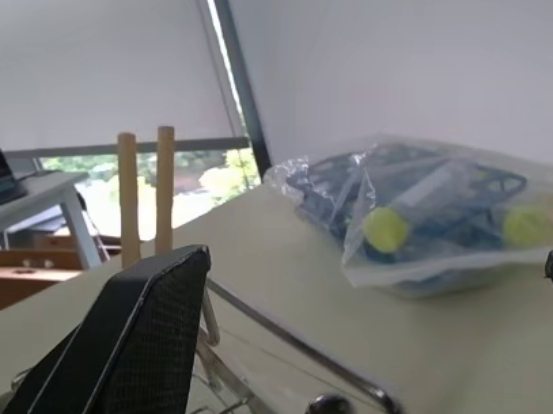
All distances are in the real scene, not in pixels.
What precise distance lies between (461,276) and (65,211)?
120.3cm

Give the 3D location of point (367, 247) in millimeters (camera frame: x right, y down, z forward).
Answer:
(72, 33, 425)

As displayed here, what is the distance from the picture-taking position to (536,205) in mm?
459

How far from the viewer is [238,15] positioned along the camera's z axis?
42.78 inches

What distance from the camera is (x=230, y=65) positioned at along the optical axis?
116.0 cm

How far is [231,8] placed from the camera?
1.103 m

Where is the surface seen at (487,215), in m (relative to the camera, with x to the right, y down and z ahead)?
(0.175, 0.007, 0.440)

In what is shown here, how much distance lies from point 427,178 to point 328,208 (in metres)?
0.127

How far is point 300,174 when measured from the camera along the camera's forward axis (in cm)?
60.0

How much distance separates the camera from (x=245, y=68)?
3.738 ft

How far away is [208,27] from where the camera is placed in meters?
1.193

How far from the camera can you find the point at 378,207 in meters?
0.457

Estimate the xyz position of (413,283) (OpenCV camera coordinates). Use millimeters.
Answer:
(111, 62, 432)

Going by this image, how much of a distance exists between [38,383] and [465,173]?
445mm

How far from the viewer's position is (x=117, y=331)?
66 mm
